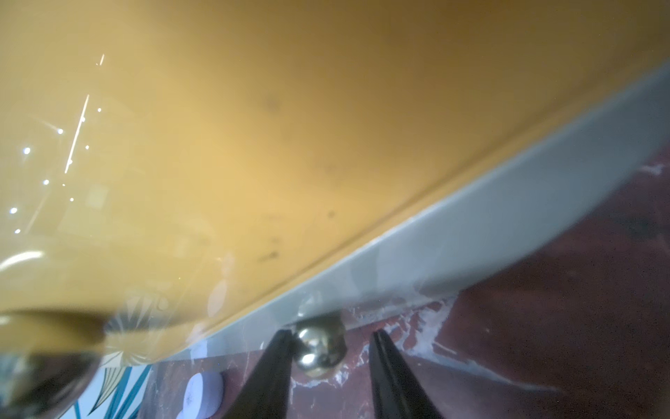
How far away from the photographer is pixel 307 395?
0.559ft

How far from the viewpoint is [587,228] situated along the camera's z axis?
0.293ft

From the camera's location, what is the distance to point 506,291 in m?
0.10

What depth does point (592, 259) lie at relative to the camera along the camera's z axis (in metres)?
0.09

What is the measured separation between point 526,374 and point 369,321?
65 mm

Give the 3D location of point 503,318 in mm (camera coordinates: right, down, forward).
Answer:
(75, 45, 101)

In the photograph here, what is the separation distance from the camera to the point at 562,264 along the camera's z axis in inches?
3.61

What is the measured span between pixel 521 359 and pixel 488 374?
0.58 inches

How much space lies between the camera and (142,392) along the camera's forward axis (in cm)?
56.3

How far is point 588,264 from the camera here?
0.285 ft

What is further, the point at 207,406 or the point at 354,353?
the point at 207,406

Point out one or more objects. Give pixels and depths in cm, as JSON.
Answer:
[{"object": "bottom knob", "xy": [317, 348], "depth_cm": 9.0}]

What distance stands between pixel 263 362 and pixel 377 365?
0.04 m

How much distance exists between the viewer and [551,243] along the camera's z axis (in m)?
0.10

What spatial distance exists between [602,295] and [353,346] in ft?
0.39

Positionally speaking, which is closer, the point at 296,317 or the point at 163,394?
the point at 296,317

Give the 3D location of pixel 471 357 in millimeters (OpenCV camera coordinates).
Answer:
(64, 63, 106)

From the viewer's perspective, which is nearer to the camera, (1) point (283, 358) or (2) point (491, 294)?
(1) point (283, 358)
